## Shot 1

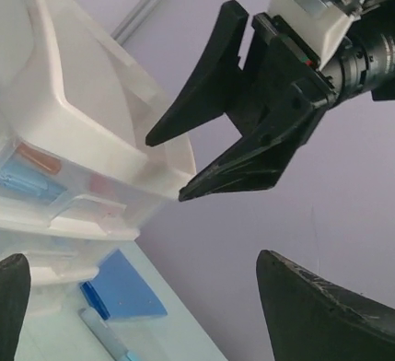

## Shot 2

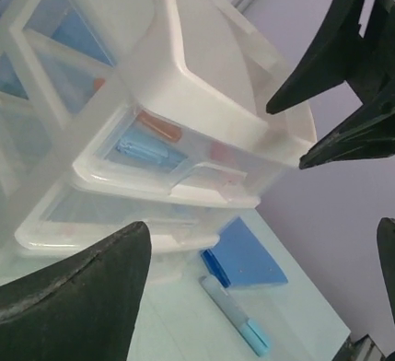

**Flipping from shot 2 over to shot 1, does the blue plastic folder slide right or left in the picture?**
left

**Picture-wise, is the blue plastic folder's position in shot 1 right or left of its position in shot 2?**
left

